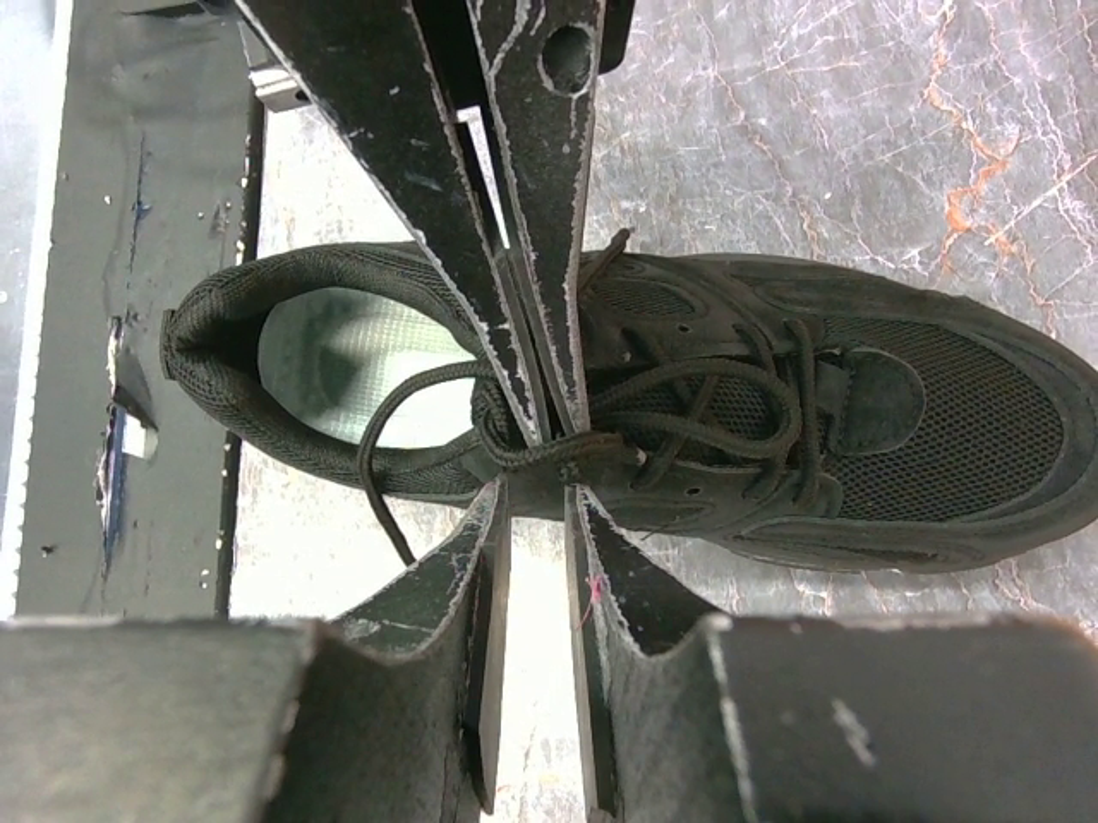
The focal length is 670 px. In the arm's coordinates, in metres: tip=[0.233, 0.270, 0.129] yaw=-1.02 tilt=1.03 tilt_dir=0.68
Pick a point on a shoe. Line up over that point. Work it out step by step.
Shoe: pixel (798, 412)
Where the gripper would land: (542, 506)
Error right in the picture ≈ 0.061 m
Error up in the picture ≈ 0.023 m
Picture right, in the arm's axes = (cos(yaw), sin(yaw)) = (cos(-1.02), sin(-1.02)) = (0.523, -0.852)
Picture up, in the arm's axes = (-sin(yaw), cos(yaw)) = (0.852, 0.523)
Move = error right × picture right + error up × picture up = 0.061 × (0.523, -0.852) + 0.023 × (0.852, 0.523) = (0.051, -0.040) m
Target = tip + move = (0.233, 0.270) + (0.051, -0.040) = (0.284, 0.230) m
Distance to move = √(0.051² + (-0.040)²) = 0.065 m
Lined up already (within 0.02 m)? 0.065 ≥ 0.02, so no
